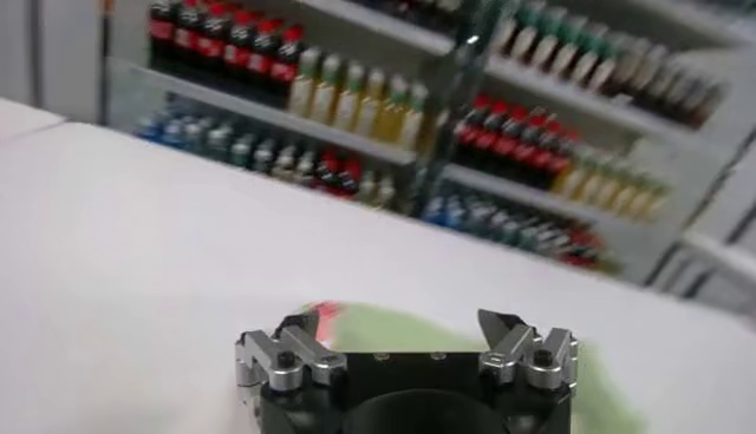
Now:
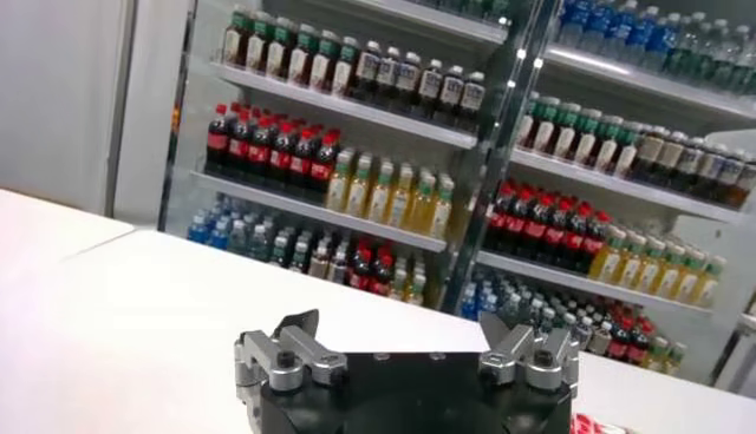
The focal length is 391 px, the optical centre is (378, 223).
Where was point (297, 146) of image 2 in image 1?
[254, 42]
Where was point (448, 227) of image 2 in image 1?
[417, 138]
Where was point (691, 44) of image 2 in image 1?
out of view
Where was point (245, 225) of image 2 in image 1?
[200, 130]
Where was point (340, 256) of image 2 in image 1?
[305, 166]
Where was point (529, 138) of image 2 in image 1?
[508, 46]
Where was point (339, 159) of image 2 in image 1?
[303, 60]
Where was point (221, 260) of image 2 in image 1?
[174, 161]
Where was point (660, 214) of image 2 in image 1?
[623, 134]
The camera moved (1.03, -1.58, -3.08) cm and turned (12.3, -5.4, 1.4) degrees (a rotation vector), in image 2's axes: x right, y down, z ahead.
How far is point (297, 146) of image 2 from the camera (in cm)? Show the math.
Same point in image 1: (254, 42)
Lens distortion: small
Without the rotation = (254, 42) rotated by (-12.3, 5.4, -1.4) degrees = (298, 141)
Disparity in y = 141 - 146 = -5 px, too small to triangulate
Estimated depth: about 130.0 cm
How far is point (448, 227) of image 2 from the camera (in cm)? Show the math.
Same point in image 1: (417, 138)
Lens distortion: small
Without the rotation = (417, 138) rotated by (-12.3, 5.4, -1.4) degrees = (452, 221)
Disparity in y = 221 - 227 = -6 px, too small to triangulate
Estimated depth: about 134.0 cm
